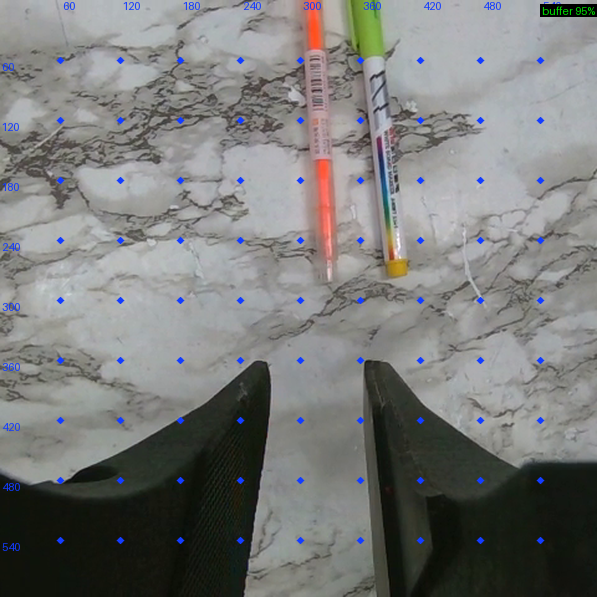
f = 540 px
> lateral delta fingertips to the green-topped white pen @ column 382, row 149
Right 2.6 cm
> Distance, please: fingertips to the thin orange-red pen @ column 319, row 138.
12.5 cm
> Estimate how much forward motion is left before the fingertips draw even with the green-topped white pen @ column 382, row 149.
12.7 cm
